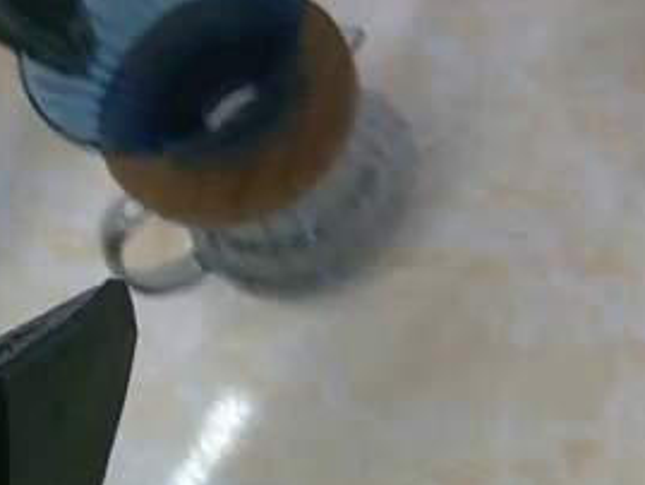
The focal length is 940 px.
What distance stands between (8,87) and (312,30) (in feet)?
0.817

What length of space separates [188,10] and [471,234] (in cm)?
16.0

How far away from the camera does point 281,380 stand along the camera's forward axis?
1.374 feet

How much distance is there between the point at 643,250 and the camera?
1.281 ft

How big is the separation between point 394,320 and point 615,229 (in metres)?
0.104

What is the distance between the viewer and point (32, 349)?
11.7 centimetres

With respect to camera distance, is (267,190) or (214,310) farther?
(214,310)

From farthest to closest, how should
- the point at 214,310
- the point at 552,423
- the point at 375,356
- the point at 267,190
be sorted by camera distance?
the point at 214,310 → the point at 375,356 → the point at 552,423 → the point at 267,190

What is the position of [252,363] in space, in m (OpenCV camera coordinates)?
(-0.029, 0.053, 0.426)

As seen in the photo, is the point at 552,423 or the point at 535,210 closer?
the point at 552,423

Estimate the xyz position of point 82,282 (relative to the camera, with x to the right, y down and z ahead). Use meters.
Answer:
(-0.113, 0.018, 0.469)

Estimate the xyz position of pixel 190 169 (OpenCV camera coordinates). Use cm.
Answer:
(-4.4, -2.5, 32.3)

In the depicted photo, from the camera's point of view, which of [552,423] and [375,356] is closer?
[552,423]

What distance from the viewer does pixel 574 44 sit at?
0.438m

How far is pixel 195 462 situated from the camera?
0.417 meters

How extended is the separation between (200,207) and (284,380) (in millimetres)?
116

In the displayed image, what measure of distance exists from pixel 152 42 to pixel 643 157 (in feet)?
0.711

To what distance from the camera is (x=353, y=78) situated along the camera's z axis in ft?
1.116

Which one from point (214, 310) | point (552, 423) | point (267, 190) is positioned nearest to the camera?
point (267, 190)

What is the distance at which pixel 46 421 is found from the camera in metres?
0.118

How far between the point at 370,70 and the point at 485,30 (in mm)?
61

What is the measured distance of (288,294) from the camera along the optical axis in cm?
43.3

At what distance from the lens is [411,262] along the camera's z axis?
42.1 cm
